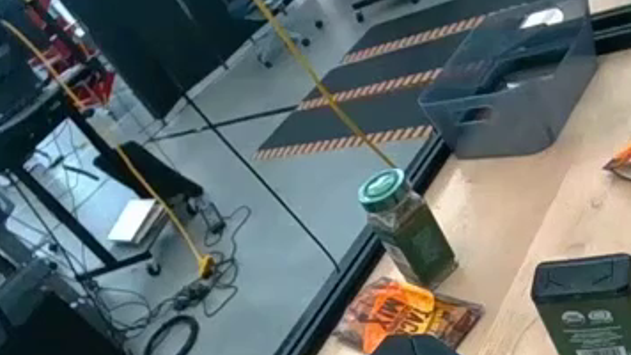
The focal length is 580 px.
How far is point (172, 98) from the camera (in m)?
5.33
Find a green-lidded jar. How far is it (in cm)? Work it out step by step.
Position in the image: (401, 217)
Edge pixels: (376, 176), (439, 281)
Apparent size = sqrt((439 - 376)**2 + (281 - 176)**2) = 122 px
Actual size ~ 11.2 cm
Depth = focal length * actual size / apparent size = 580 * 11.2 / 122 = 53.2 cm
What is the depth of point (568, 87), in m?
0.61
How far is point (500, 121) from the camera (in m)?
0.59
